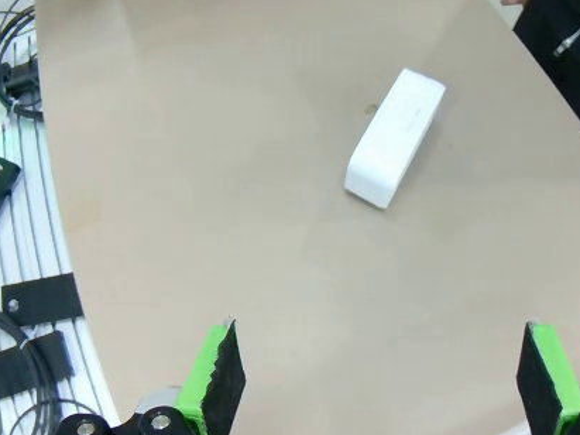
> So how far away from us is the surface at 312,139 in this picture?
Roughly 54.1 cm.
> How far back from the lens is the surface at 68,288?
The camera is 61.5 cm from the surface at 68,288.
> Checking: how far is the surface at 367,44 from my camera right now?
Somewhere near 59.3 cm.
> Please tell me the depth of the surface at 103,403 as seen from the camera.
Maybe 57.8 cm.
> How far would I have to move to get from the surface at 68,288 to the surface at 103,403 in a straight line?
14.9 cm or so.
> Give the depth of the surface at 178,300 relative to the camera.
I'd estimate 47.6 cm.
> distance camera the surface at 110,173
Approximately 52.9 cm.
